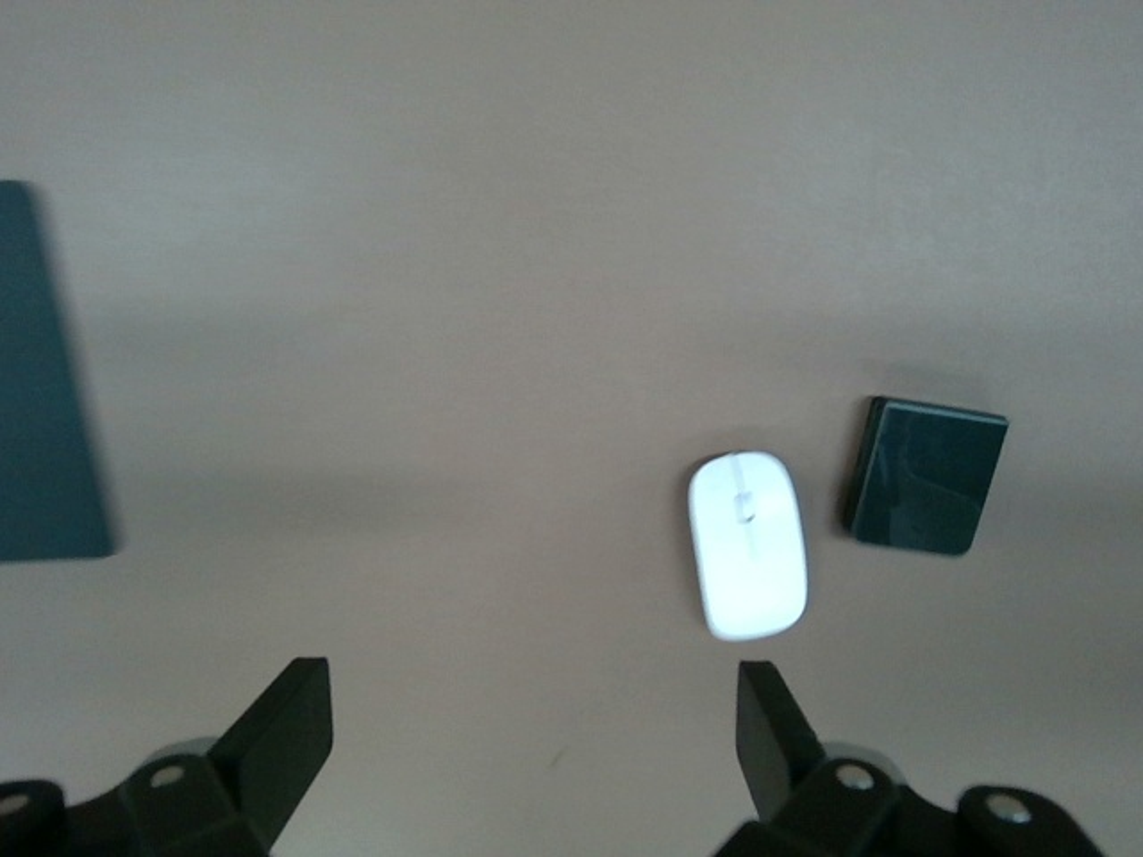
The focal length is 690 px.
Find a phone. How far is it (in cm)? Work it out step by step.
Location: (924, 474)
Endpoints: (908, 549), (939, 406)
Size in the image = √((939 - 908)² + (549 - 406)²) = 146 px
True size ≈ 8.4 cm
Distance = focal length × true size / size in the image = 690 × 8.4 / 146 = 39.7 cm
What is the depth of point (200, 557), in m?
0.398
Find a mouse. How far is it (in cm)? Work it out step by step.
Location: (747, 545)
Endpoints: (734, 452), (763, 637)
Size in the image = √((763 - 734)² + (637 - 452)²) = 187 px
True size ≈ 10.9 cm
Distance = focal length × true size / size in the image = 690 × 10.9 / 187 = 40.2 cm
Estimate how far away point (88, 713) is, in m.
0.422
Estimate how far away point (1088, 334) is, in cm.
37.4
